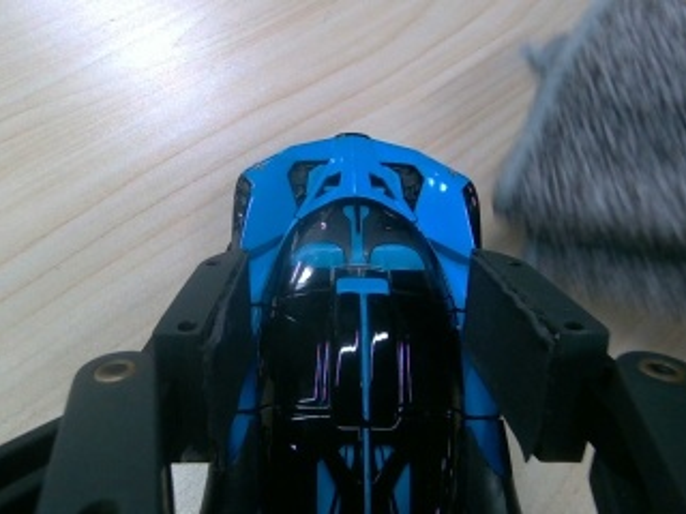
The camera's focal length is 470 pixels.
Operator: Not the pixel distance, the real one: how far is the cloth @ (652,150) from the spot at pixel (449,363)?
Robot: 10.3 cm
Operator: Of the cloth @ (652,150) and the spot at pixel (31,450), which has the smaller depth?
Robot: The spot at pixel (31,450)
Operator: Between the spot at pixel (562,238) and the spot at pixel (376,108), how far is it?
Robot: 8.1 cm
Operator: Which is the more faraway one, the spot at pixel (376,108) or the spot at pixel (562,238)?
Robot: The spot at pixel (376,108)
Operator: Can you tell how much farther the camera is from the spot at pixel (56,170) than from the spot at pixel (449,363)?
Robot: 6.3 cm
